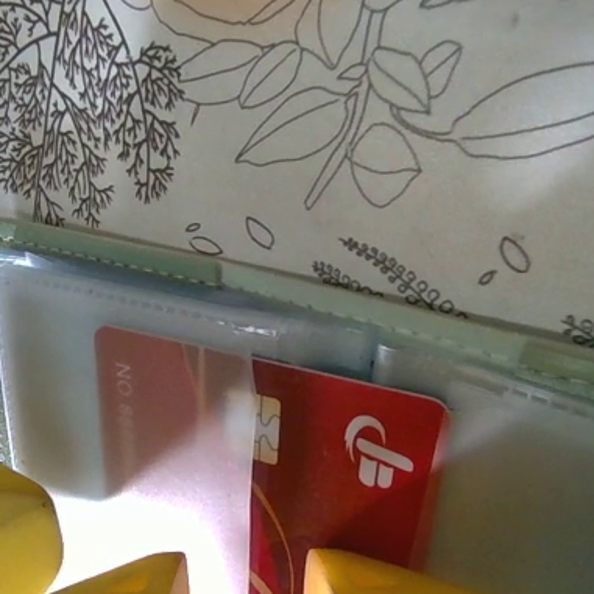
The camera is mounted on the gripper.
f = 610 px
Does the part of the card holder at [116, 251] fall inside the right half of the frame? No
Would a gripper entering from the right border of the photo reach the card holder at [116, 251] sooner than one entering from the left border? No
